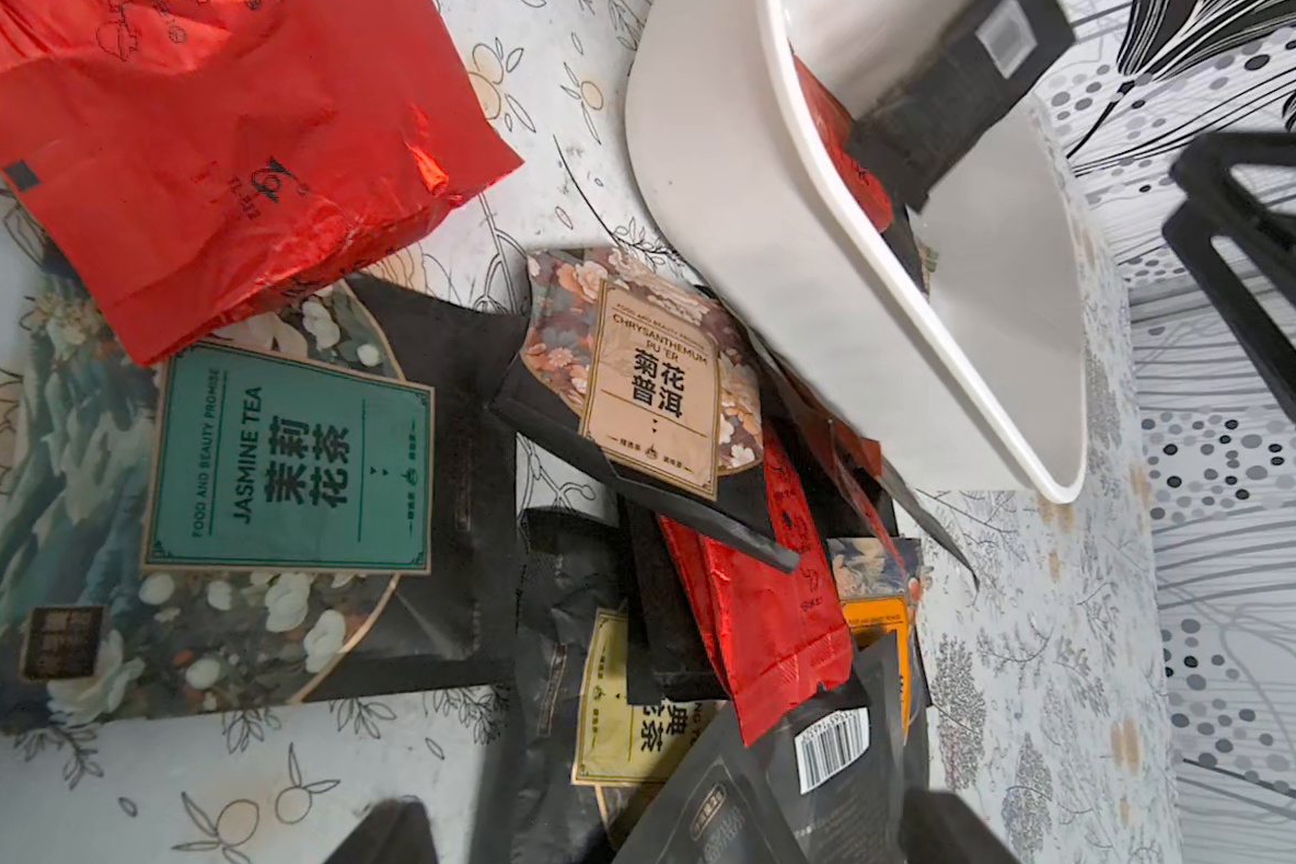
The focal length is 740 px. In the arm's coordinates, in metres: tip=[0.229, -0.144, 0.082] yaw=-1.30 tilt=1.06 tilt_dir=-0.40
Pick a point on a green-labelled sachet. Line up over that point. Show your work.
Green-labelled sachet: pixel (284, 475)
Where the gripper would land: (375, 766)
Gap right in the image ≈ -0.026 m
Gap up in the image ≈ 0.048 m
Image right, in the arm's axes = (cos(yaw), sin(yaw)) = (cos(-1.30), sin(-1.30)) = (0.267, -0.964)
Image up, in the arm's axes = (-sin(yaw), cos(yaw)) = (0.964, 0.267)
Move = gap right × image right + gap up × image up = -0.026 × (0.267, -0.964) + 0.048 × (0.964, 0.267) = (0.039, 0.038) m
Goal = tip + move = (0.229, -0.144) + (0.039, 0.038) = (0.268, -0.106) m
Length of the move = √(0.039² + 0.038²) = 0.054 m
Lined up before moving (within 0.02 m)? 0.054 ≥ 0.02, so no
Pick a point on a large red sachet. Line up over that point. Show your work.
Large red sachet: pixel (205, 111)
Where the gripper would land: (375, 766)
Gap right in the image ≈ -0.051 m
Gap up in the image ≈ 0.099 m
Image right, in the arm's axes = (cos(yaw), sin(yaw)) = (cos(-1.30), sin(-1.30)) = (0.267, -0.964)
Image up, in the arm's axes = (-sin(yaw), cos(yaw)) = (0.964, 0.267)
Move = gap right × image right + gap up × image up = -0.051 × (0.267, -0.964) + 0.099 × (0.964, 0.267) = (0.082, 0.076) m
Goal = tip + move = (0.229, -0.144) + (0.082, 0.076) = (0.311, -0.068) m
Length of the move = √(0.082² + 0.076²) = 0.112 m
Lined up before moving (within 0.02 m)? 0.112 ≥ 0.02, so no
